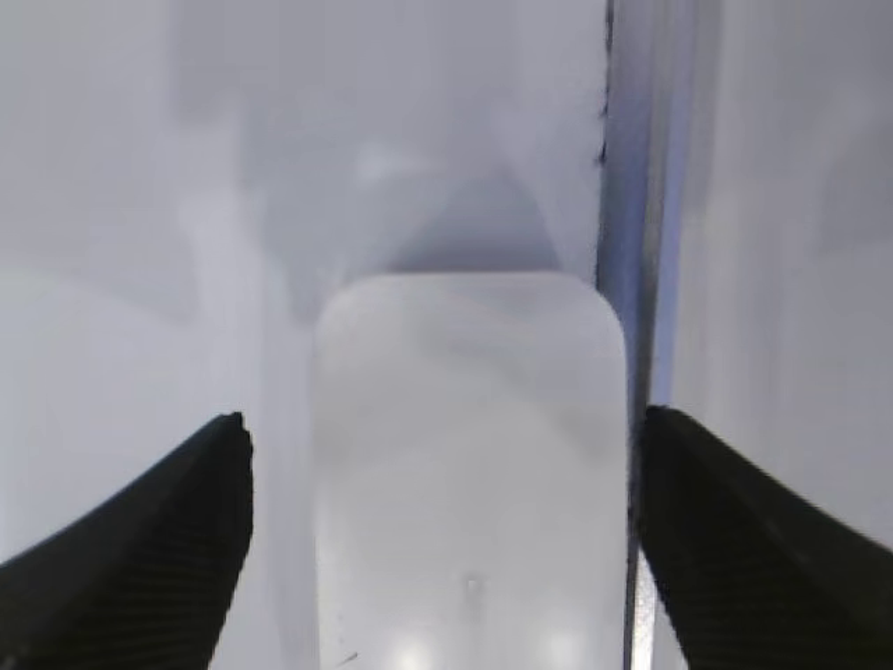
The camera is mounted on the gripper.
sideways and up-down fingertip shift to the eraser near 466,475: Right: 0.5 cm / down: 1.6 cm.
the eraser near 466,475 distance from lens: 14.1 cm.
